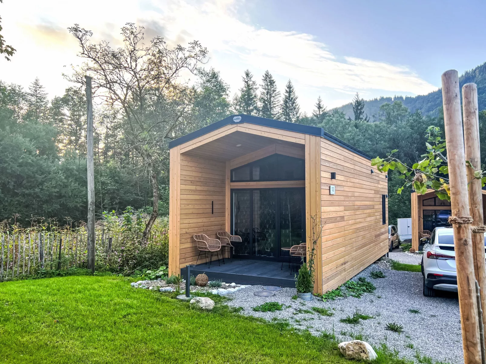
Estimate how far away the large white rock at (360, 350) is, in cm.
331.4
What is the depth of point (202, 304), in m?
4.984
